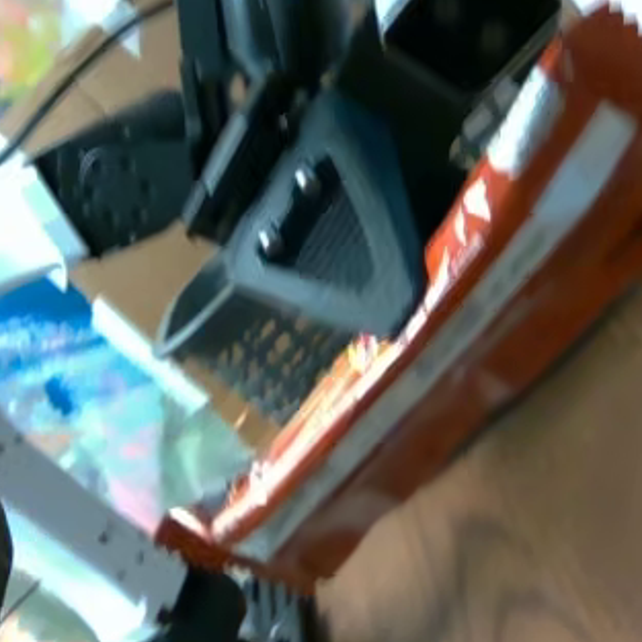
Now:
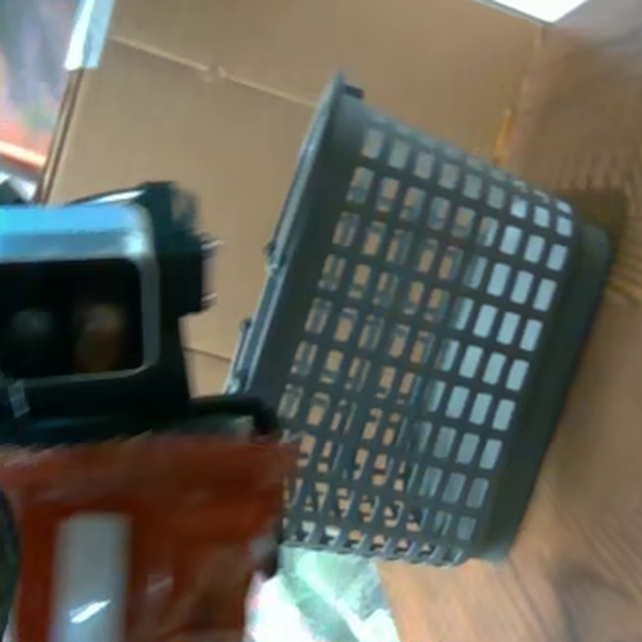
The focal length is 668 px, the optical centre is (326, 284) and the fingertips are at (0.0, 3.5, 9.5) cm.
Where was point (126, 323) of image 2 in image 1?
[502, 49]
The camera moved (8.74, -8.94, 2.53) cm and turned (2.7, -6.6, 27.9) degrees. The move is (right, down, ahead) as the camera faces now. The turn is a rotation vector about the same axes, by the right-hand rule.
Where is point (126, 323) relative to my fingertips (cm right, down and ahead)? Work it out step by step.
In image 1: (502, 49)
Lens distortion: small
Corrected for the turn = (502, 49) rotated by (-2.7, 6.6, -27.9) degrees = (454, 3)
Disparity in x = 454 - 126 = 328 px
Pixels from centre = 454 - 326 = 128 px
Depth = (focal length · move right - pixels from centre · move ahead) / disparity = (668 · 8.74 - 128 · 2.53) / 328 = (5838.32 - 323.84) / 328 = 5514.48 / 328 = 16.8 cm
Right of the camera = (x - centre x) · depth / focal length = (126 - 326) · 16.8 / 668 = -5.0 cm
Down from the camera = (y - centre y) · depth / focal length = (323 - 284) · 16.8 / 668 = 1.0 cm
Offset = (right, down, depth) - fingertips = (-5.0, 1.0, 16.8) - (0.0, 3.5, 9.5) = (-5.0, -2.5, 7.3) cm
Between the fingers? no
